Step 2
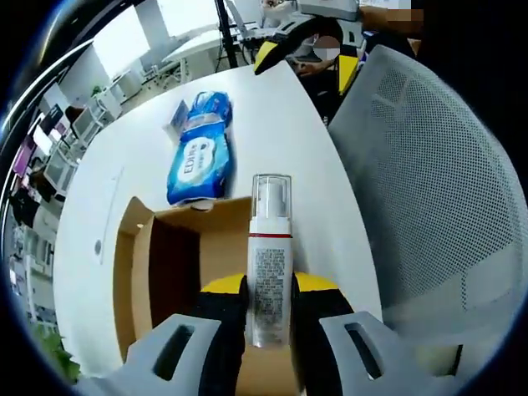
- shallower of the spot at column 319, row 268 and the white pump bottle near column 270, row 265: white pump bottle near column 270, row 265
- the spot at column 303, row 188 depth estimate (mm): 283
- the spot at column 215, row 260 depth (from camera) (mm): 246
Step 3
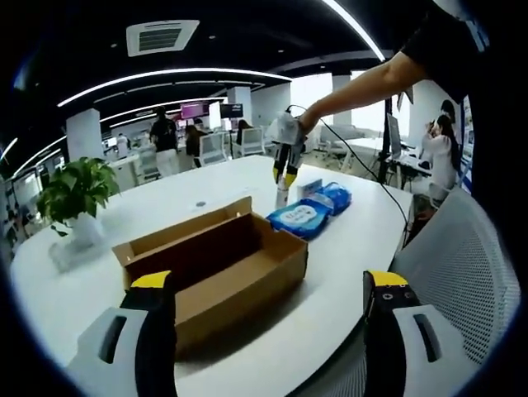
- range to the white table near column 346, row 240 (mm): 395
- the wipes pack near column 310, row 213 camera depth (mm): 456
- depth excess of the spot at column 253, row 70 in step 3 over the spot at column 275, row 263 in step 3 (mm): 3962
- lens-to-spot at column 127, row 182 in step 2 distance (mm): 368
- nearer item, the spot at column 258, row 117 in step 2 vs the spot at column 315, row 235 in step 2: spot at column 315, row 235 in step 2
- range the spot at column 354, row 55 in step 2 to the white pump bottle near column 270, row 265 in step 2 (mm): 205
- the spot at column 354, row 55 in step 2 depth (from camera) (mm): 117
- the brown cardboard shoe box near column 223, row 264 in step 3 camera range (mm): 339
